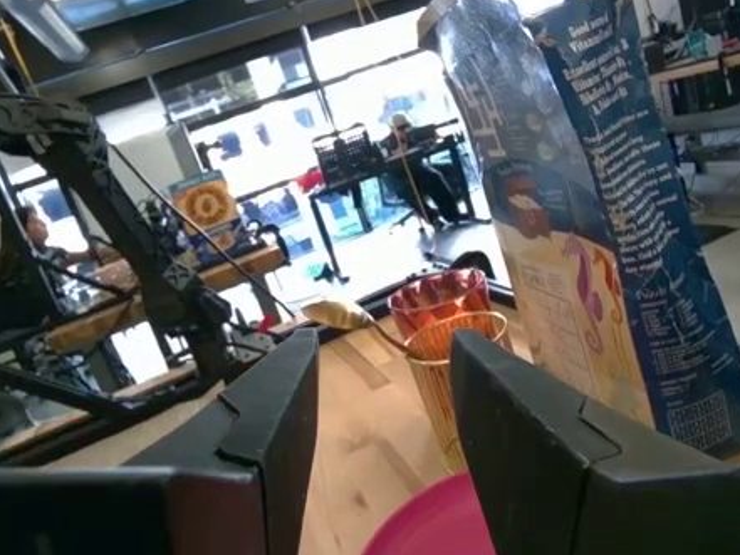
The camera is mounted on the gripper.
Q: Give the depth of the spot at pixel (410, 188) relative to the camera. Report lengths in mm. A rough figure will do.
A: 3973 mm.
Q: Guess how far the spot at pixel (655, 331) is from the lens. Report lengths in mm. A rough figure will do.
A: 297 mm.
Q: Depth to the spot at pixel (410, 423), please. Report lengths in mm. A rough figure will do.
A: 528 mm.
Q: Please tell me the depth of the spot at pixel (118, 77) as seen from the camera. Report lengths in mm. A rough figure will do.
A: 3832 mm.
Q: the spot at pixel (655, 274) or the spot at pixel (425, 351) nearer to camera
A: The spot at pixel (655, 274).
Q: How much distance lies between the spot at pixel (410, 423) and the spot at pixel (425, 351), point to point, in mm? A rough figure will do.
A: 143 mm.
